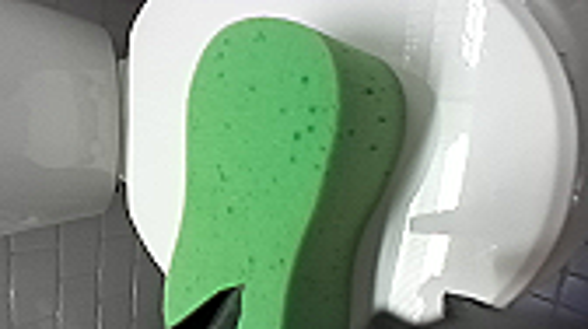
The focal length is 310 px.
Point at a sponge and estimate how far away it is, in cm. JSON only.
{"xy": [264, 159], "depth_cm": 15.0}
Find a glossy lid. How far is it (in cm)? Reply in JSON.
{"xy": [491, 131], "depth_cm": 14.0}
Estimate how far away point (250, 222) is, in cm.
15.9
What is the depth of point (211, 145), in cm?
17.9
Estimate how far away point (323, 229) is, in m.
0.148
